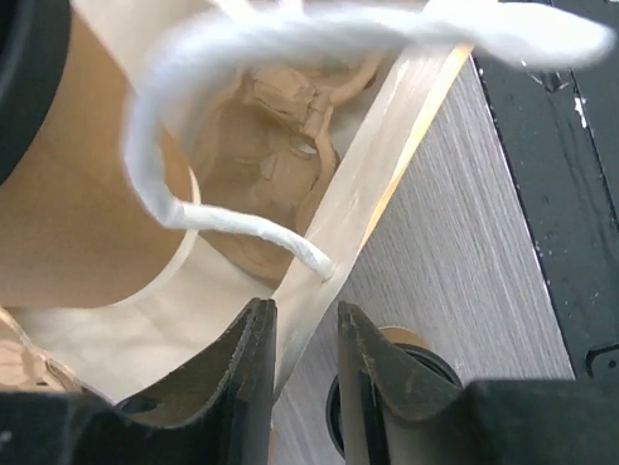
[request] please estimate depth for pixel (527, 224)
1: 9.3 cm
2: 18.6 cm
3: 37.4 cm
[reply] 3
[request] pixel (468, 308) further than 20 cm from cam
1: No
2: Yes
[reply] 2
[request] Give the depth of pixel (401, 358) relative to the camera.
1: 92.7 cm
2: 9.8 cm
3: 43.8 cm
4: 20.7 cm
[reply] 2
[request] Which is the far one, pixel (246, 440) or pixel (5, 329)?
1: pixel (246, 440)
2: pixel (5, 329)
[reply] 2
